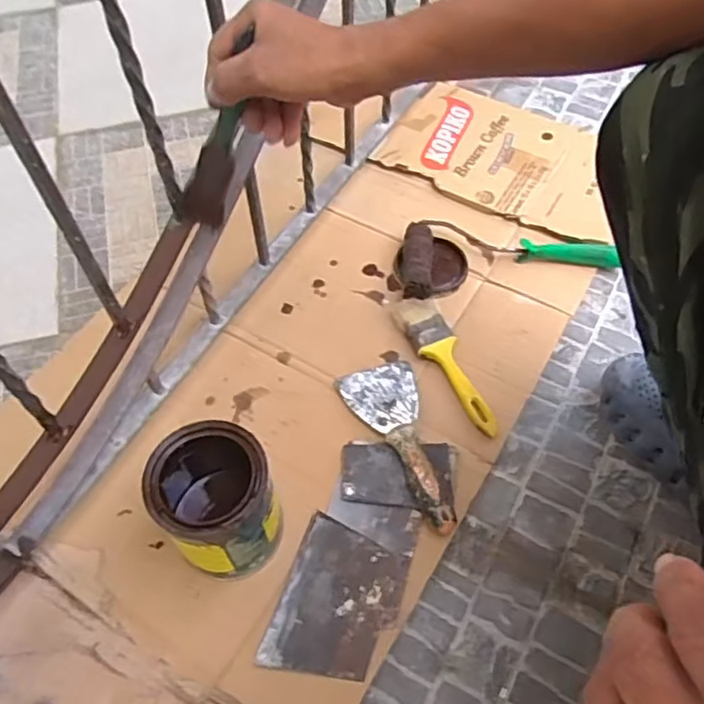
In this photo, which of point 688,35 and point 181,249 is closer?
point 688,35

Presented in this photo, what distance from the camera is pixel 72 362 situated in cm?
78.1

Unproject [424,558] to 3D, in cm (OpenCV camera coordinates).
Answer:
(7.2, 20.6, 63.6)

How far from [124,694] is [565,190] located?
82.7cm

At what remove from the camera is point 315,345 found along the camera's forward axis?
0.790 metres

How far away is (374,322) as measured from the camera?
80.5 cm

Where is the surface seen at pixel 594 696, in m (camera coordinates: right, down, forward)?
(0.082, 0.117, 0.215)

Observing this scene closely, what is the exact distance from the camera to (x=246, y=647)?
58.8cm

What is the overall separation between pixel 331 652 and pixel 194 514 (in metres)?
0.195

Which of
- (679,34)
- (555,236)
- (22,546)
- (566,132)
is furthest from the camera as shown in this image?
(566,132)

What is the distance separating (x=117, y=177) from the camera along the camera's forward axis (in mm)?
1000

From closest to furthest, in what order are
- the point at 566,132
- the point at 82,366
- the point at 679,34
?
the point at 679,34 < the point at 82,366 < the point at 566,132

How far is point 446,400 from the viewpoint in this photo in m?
0.728

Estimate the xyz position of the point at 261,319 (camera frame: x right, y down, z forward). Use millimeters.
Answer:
(-116, -41, 812)

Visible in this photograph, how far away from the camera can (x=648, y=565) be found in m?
0.639

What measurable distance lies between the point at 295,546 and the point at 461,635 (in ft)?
0.591

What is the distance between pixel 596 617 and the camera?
24.09 inches

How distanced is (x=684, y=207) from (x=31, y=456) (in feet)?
1.800

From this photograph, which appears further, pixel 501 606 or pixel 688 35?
pixel 501 606

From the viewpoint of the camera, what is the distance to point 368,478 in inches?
26.51

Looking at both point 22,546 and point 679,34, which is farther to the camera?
point 22,546

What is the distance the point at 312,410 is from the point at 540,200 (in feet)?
1.517

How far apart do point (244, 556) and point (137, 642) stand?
0.414 feet
